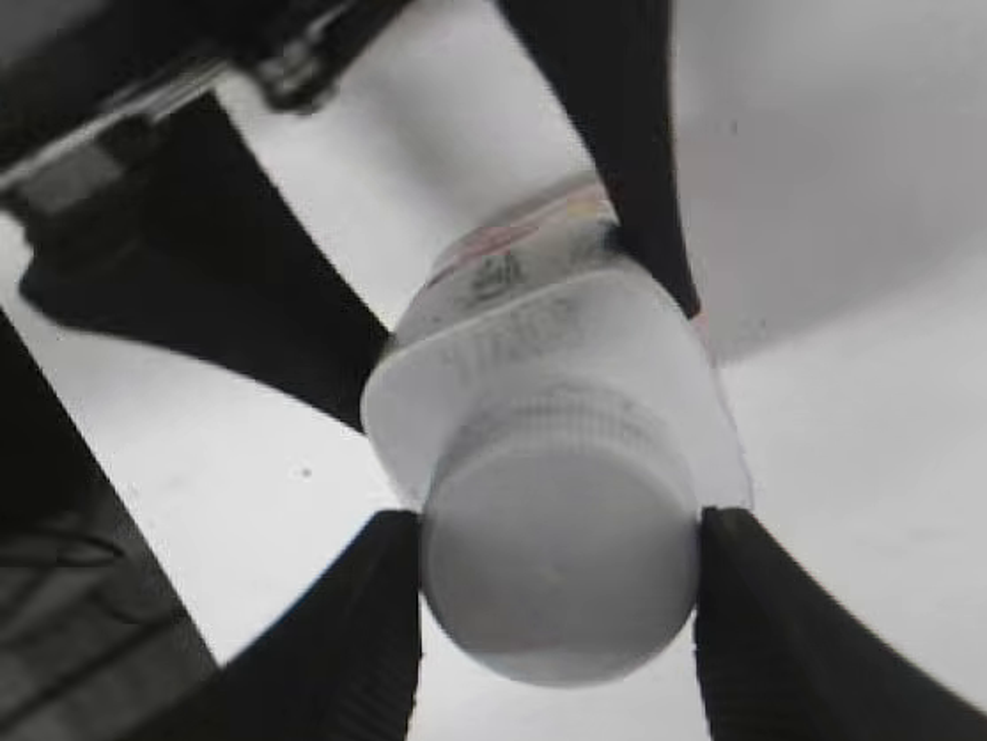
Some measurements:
In screen terms, is the white cap located at <560, 536> up or down from the bottle?
Answer:
down
Is the white cap located at <560, 536> too wide to grasp if the fingers open to 20mm? Reply YES or NO.
Answer:
YES
